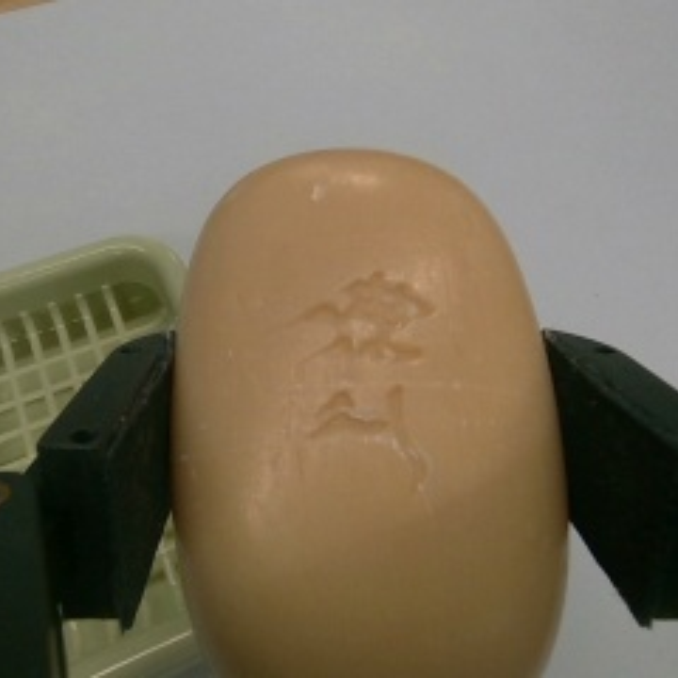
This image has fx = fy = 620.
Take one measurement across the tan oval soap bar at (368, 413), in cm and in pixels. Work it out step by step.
Actual size ≈ 5.2 cm
Edge pixels: (176, 413), (555, 413)
Size in the image = 555 - 176 = 379 px
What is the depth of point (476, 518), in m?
0.07
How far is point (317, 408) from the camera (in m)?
0.08
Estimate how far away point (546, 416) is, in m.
0.08
